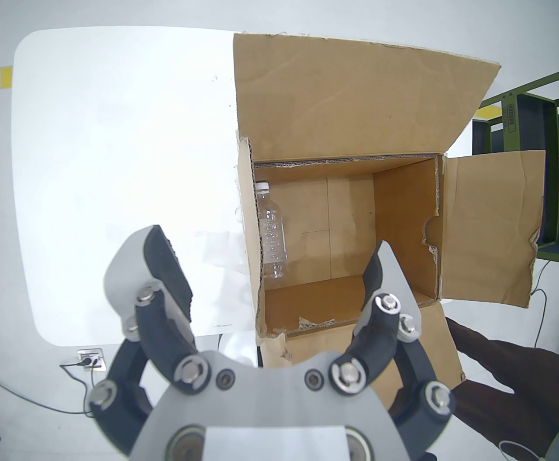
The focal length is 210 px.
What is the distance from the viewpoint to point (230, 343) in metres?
0.441

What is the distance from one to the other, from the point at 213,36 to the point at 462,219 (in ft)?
1.751

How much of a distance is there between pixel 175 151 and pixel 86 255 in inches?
10.00

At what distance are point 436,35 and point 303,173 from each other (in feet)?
5.344

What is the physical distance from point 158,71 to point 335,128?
1.143 ft

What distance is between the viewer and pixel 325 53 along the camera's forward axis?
177mm

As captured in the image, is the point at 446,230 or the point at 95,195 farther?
the point at 95,195

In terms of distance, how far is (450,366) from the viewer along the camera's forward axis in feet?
0.973

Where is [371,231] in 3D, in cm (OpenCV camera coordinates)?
(22.4, -0.1, 46.4)

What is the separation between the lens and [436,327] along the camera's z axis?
315mm

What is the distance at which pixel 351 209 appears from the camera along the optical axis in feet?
1.482

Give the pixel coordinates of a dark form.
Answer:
[502,372]

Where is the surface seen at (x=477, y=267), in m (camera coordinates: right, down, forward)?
(0.317, 0.054, 0.302)

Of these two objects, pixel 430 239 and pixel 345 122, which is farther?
pixel 430 239

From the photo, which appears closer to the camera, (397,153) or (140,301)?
(140,301)

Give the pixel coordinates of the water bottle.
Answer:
(273,231)

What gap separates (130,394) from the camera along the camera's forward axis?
6.8cm

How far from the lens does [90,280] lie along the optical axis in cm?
37.7

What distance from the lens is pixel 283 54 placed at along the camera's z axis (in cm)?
17.3
